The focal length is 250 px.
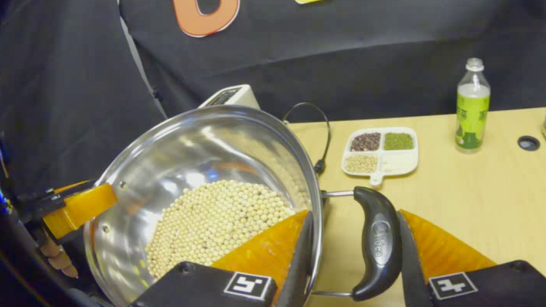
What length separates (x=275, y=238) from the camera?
0.396 feet

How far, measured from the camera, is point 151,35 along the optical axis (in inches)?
33.46

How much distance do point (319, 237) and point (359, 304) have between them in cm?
25.6

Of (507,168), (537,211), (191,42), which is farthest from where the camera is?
(191,42)

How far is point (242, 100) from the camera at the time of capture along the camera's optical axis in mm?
655

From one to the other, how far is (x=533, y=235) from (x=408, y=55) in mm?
600

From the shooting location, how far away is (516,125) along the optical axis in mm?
371

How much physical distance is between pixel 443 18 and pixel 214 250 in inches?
28.86

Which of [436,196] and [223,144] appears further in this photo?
[436,196]

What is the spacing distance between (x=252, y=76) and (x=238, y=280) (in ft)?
2.689

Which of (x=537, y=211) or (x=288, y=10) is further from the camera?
(x=288, y=10)

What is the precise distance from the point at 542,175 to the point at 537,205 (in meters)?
0.086

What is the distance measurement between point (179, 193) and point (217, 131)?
10.6 centimetres

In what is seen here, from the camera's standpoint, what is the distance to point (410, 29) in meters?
0.512

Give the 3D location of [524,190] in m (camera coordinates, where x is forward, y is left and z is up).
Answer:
(0.265, -0.418, -0.101)

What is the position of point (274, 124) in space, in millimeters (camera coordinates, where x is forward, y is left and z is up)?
(217, -1, 29)

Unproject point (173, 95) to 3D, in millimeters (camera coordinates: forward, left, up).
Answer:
(1033, 460, 264)

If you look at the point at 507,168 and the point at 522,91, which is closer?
the point at 507,168

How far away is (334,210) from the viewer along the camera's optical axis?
44.4 centimetres

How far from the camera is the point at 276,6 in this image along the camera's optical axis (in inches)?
24.53

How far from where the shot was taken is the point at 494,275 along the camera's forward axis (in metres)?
0.051

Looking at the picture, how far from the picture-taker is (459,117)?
37.8cm

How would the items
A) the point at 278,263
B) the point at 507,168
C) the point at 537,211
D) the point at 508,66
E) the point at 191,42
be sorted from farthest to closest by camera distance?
1. the point at 191,42
2. the point at 508,66
3. the point at 507,168
4. the point at 537,211
5. the point at 278,263
